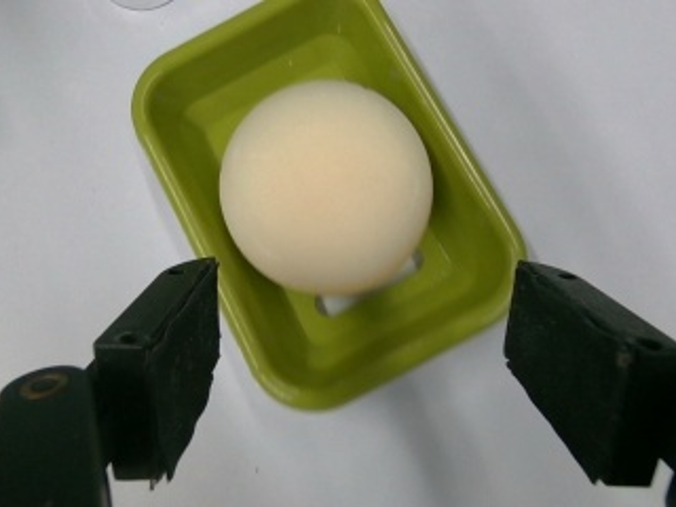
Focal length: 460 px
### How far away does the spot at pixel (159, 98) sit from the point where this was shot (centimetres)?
15.5

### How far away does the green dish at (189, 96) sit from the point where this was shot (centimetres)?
16.4

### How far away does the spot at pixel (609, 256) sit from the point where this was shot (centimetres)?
17.4

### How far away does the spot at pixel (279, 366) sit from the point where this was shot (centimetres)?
14.2

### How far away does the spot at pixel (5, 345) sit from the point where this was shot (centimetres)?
18.0

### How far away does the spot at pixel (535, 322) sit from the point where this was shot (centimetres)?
9.0

